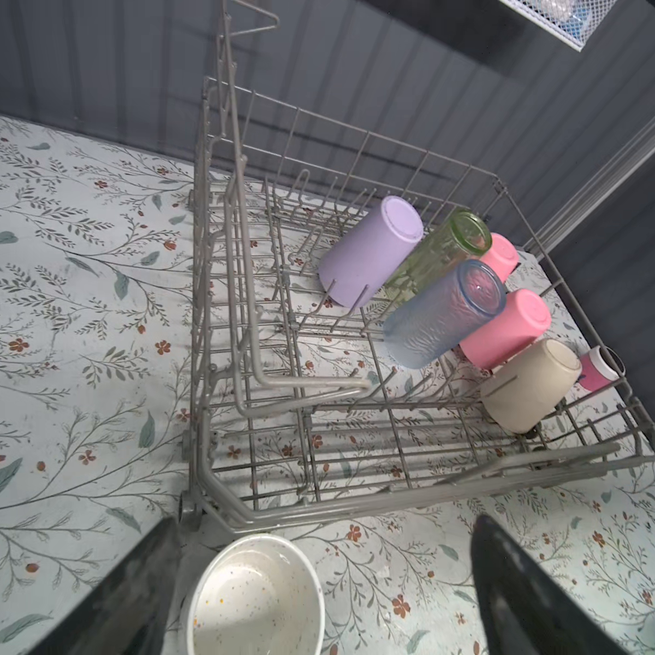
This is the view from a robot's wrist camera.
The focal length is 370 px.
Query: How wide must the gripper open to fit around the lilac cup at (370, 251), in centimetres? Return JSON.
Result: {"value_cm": 7.0}
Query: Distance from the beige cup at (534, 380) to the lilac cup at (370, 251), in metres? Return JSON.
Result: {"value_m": 0.242}
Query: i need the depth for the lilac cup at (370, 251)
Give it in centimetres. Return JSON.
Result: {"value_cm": 43.0}
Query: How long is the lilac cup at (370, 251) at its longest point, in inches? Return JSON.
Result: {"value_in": 5.7}
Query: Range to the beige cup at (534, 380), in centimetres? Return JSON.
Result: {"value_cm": 43.7}
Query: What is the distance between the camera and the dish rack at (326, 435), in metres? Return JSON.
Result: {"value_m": 0.428}
